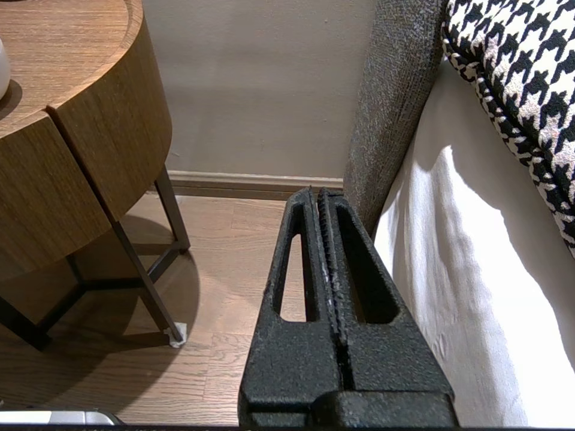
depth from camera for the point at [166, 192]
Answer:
788 mm
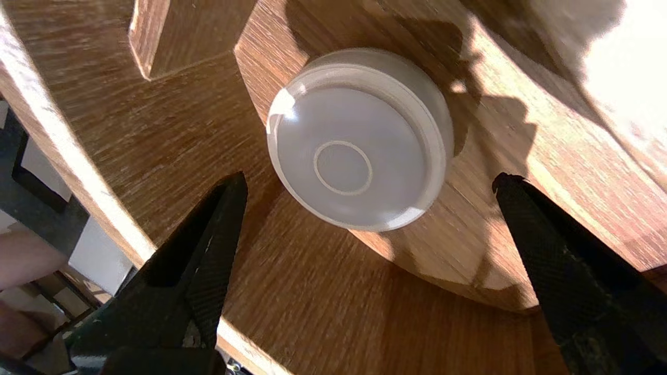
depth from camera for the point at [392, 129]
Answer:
121 mm
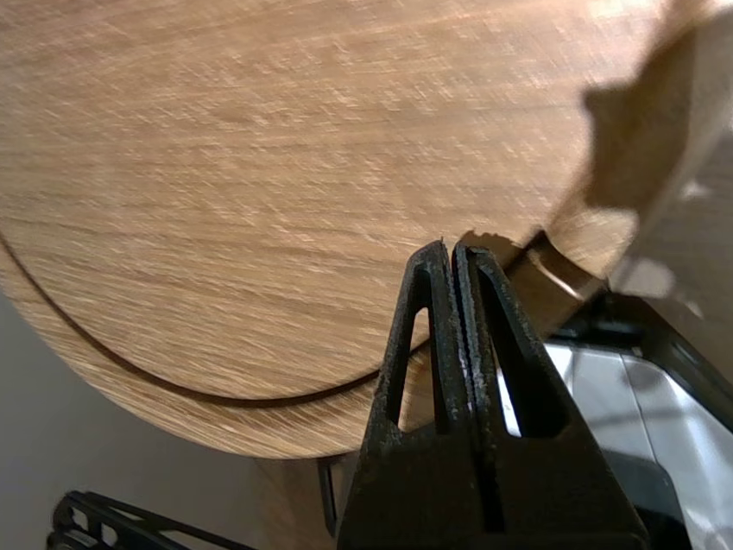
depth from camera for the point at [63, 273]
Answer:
283 mm
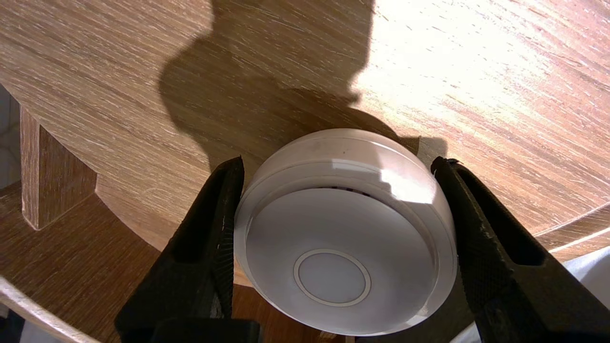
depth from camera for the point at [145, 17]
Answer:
123 mm
